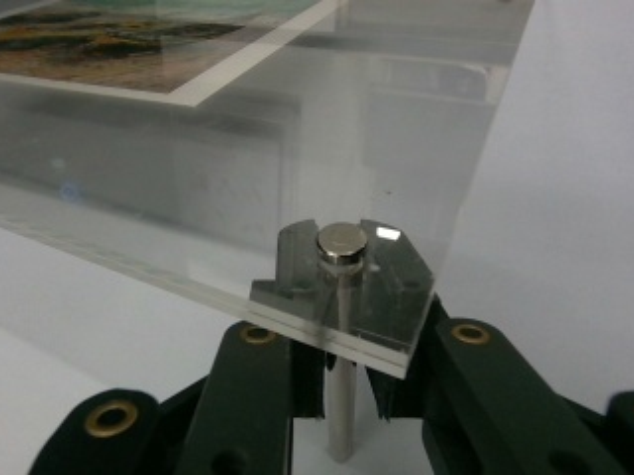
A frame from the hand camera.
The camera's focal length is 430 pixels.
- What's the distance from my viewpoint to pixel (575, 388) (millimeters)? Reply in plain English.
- Approximately 110 millimeters.
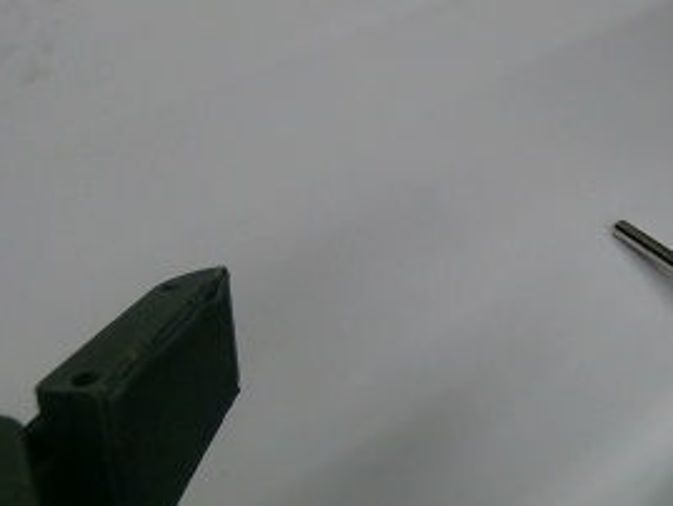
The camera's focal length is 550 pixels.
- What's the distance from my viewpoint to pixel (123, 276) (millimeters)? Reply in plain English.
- Approximately 194 millimeters.
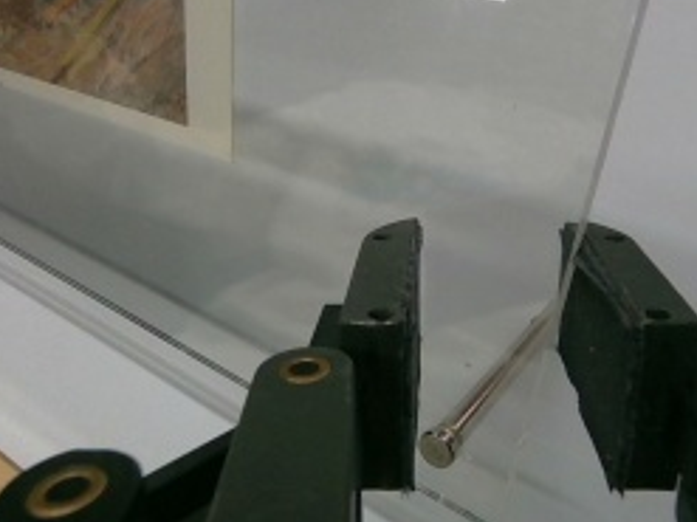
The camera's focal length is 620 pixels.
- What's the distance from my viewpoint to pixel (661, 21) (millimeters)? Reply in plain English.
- Approximately 220 millimeters.
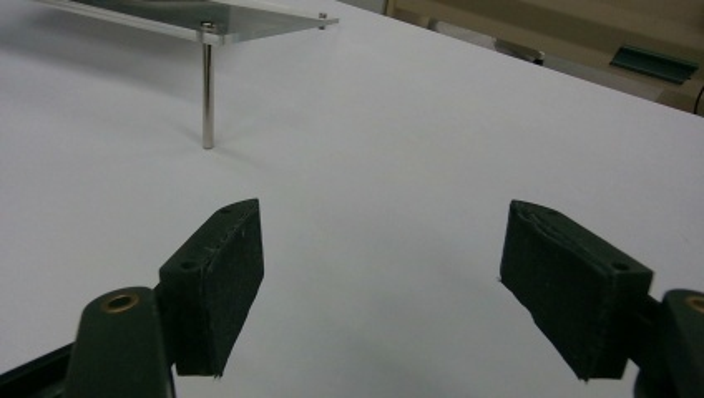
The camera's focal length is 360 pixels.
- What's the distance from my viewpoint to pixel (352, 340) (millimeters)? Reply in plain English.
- Approximately 144 millimeters.
